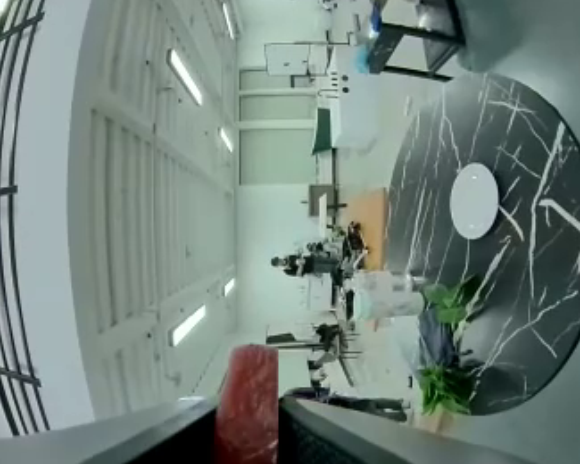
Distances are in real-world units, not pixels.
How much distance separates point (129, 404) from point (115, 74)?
130.36 inches

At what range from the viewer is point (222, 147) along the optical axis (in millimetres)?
5953

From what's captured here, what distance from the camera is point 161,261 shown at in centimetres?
317.4

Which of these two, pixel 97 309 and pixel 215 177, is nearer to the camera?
pixel 97 309

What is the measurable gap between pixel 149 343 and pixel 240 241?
425.4cm

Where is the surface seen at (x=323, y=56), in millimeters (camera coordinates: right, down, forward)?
(926, -4469, 6392)

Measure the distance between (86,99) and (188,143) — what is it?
2.802 meters

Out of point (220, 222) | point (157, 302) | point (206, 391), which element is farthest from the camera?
point (220, 222)

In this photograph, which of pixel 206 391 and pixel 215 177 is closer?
pixel 206 391

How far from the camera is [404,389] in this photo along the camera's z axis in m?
2.745

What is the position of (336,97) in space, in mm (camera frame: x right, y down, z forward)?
(753, -2133, 4130)

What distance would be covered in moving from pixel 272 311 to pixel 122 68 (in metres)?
6.104

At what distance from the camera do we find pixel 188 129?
4.157 m

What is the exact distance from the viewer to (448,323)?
595 millimetres

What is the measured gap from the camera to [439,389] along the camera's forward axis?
0.515 m

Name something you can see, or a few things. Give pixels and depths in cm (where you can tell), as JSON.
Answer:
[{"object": "white plate", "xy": [473, 200], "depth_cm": 53.7}, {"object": "round black marble table", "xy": [532, 300]}]

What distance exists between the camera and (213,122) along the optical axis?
5.459m

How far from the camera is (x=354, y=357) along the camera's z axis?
4.827 meters
